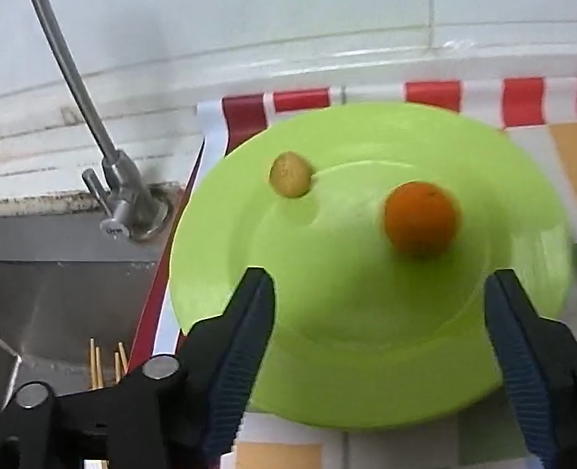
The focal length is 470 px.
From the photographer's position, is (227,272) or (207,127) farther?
(207,127)

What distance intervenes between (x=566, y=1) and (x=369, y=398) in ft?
0.962

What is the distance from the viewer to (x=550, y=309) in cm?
19.1

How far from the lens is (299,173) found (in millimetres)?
283

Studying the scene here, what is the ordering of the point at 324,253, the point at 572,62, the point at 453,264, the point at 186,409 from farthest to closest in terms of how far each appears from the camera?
the point at 572,62 > the point at 324,253 > the point at 453,264 > the point at 186,409

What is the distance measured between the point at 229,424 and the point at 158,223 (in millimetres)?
254

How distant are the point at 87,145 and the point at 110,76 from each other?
69 millimetres

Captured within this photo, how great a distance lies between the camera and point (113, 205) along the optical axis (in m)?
0.286

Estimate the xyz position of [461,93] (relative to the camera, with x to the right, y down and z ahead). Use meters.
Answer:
(0.122, -0.099, 0.303)

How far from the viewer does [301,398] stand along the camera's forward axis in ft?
0.648

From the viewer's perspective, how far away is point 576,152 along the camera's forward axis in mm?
268

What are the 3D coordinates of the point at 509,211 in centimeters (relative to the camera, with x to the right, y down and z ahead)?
(12.2, -1.0, 23.7)

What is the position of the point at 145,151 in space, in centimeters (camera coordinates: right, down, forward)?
(-11.8, -6.3, 36.1)

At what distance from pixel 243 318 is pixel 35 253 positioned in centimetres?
30.4

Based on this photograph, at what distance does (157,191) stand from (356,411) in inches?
8.71

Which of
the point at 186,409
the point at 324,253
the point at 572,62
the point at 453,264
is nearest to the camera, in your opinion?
the point at 186,409

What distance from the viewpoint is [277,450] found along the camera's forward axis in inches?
7.87

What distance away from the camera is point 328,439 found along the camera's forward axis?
0.651ft

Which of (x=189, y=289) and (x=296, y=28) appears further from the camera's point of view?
(x=296, y=28)

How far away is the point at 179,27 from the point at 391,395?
0.907 ft

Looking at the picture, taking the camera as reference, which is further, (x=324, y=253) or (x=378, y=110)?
(x=378, y=110)

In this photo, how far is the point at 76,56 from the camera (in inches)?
13.14

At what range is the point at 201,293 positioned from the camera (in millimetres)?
243
